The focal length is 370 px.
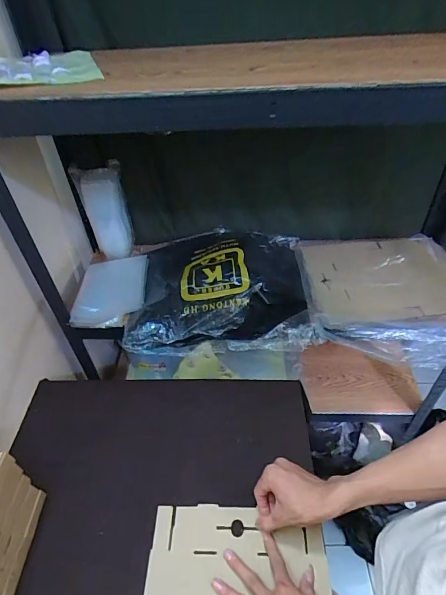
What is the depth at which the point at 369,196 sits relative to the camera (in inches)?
34.46

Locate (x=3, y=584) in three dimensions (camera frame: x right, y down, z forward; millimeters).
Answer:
(-301, 394, 505)

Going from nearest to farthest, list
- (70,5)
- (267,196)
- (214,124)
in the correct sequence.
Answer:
(214,124) → (70,5) → (267,196)

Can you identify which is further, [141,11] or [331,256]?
[331,256]

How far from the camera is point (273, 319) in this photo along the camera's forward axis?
0.784 metres

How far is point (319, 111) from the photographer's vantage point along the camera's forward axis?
1.587ft

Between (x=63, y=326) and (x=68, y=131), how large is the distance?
0.431 meters

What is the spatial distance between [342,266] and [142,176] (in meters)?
0.533

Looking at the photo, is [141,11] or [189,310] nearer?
[141,11]

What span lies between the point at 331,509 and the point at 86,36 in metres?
0.951

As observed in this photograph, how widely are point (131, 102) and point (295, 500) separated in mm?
586

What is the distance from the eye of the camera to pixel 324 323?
733 millimetres

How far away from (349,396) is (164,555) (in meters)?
0.684

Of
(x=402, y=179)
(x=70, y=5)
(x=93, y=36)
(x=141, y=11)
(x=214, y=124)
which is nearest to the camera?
(x=214, y=124)

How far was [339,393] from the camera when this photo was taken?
1.062m

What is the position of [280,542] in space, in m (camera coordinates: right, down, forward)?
(0.085, 0.364, 0.547)

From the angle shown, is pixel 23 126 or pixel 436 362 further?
pixel 436 362

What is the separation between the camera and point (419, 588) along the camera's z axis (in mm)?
358

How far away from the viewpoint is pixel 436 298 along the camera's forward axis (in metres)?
0.767

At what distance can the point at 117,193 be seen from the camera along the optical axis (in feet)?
2.871

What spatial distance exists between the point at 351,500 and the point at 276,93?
536 mm

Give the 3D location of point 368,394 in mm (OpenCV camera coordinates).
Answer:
(420, 280, 1060)

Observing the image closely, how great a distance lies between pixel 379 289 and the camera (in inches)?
31.41
